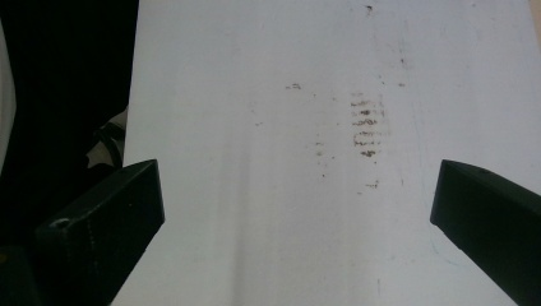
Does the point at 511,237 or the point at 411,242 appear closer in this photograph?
the point at 511,237

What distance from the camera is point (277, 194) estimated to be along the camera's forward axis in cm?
26.5

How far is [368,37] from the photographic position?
0.321 m

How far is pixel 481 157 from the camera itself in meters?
0.316

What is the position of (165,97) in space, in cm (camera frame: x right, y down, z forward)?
(-10.0, -5.3, 26.4)

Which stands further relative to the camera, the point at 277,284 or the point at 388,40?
the point at 388,40

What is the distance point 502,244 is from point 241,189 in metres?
0.208

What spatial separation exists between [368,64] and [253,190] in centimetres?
19.3

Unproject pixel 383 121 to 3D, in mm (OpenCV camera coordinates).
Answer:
(124, -34, 302)

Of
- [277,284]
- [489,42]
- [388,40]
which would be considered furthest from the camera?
[489,42]

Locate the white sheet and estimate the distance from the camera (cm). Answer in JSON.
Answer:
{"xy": [287, 158], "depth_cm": 27.4}

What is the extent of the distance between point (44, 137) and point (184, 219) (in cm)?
22.7

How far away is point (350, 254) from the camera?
0.870 feet

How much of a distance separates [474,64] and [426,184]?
0.174 m

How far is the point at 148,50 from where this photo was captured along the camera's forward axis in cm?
27.0

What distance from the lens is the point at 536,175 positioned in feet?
1.065

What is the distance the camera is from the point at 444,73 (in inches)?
13.05

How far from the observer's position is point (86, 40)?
0.366 metres
